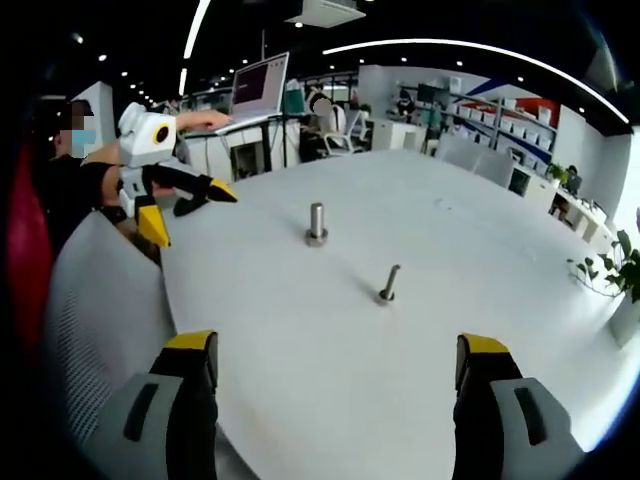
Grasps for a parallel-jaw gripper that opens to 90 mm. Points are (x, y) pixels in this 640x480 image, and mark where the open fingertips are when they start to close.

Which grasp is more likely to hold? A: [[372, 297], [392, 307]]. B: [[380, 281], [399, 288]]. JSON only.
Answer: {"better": "B", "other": "misses"}

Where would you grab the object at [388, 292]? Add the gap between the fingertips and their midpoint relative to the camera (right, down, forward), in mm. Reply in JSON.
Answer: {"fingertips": [[369, 279], [410, 291]], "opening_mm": 49, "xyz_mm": [71, 47, 232]}

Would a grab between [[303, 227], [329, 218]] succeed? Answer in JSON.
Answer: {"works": true}

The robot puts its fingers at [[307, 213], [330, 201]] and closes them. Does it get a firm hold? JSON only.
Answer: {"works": false, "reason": "misses"}

